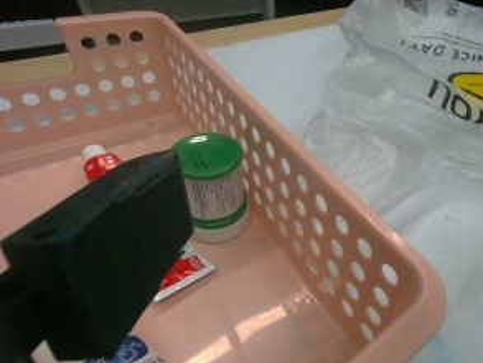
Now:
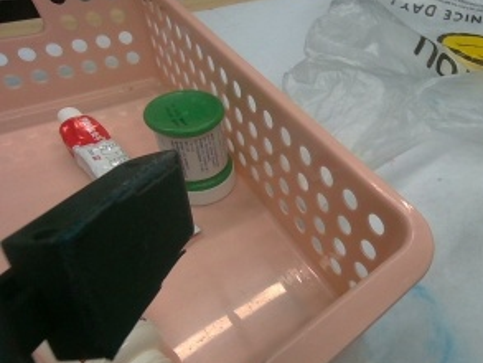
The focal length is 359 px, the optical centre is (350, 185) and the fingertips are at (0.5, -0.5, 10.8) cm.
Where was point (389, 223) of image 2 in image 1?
[403, 275]
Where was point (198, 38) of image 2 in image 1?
[219, 84]
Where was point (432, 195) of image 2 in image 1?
[440, 234]
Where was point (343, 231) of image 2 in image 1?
[356, 277]
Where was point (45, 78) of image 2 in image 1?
[72, 115]
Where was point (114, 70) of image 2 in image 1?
[136, 107]
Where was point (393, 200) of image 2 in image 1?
[406, 252]
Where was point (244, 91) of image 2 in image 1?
[263, 138]
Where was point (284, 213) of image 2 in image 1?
[297, 253]
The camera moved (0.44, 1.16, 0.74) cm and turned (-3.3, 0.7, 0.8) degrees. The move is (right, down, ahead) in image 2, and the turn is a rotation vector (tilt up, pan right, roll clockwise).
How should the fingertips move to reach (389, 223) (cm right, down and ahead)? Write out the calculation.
Match in image 1: (403, 275)
Lens distortion: small
Corrected for the turn = (403, 275) rotated by (3.3, -0.7, -0.8) degrees = (399, 252)
Disparity in y = 252 - 223 = 29 px
Pixels from centre = 252 - 185 = 67 px
Depth = (focal length * move down - pixels from centre * move ahead) / disparity = (359 * 1.16 - 67 * 0.74) / 29 = (416.44 - 49.58) / 29 = 366.86 / 29 = 12.7 cm
Right of the camera = (x - centre x) * depth / focal length = (389 - 350) * 12.7 / 359 = 1.4 cm
Down from the camera = (y - centre y) * depth / focal length = (223 - 185) * 12.7 / 359 = 1.3 cm
Offset = (right, down, depth) - fingertips = (1.4, 1.3, 12.7) - (0.5, -0.5, 10.8) = (0.9, 1.8, 1.9) cm
Would the fingertips close on that exact spot? no
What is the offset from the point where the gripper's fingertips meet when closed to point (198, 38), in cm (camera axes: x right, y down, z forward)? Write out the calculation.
Match in image 1: (219, 84)
Lens distortion: small
Corrected for the turn = (219, 84) rotated by (3.3, -0.7, -0.8) degrees = (210, 63)
Disparity in y = 63 - 38 = 25 px
Pixels from centre = 63 - 185 = -122 px
Depth = (focal length * move down - pixels from centre * move ahead) / disparity = (359 * 1.16 - (-122) * 0.74) / 25 = (416.44 - (-90.28)) / 25 = 506.72 / 25 = 20.3 cm
Right of the camera = (x - centre x) * depth / focal length = (198 - 350) * 20.3 / 359 = -8.6 cm
Down from the camera = (y - centre y) * depth / focal length = (38 - 185) * 20.3 / 359 = -8.3 cm
Offset = (right, down, depth) - fingertips = (-8.6, -8.3, 20.3) - (0.5, -0.5, 10.8) = (-9.1, -7.8, 9.5) cm
Would the fingertips close on that exact spot? no
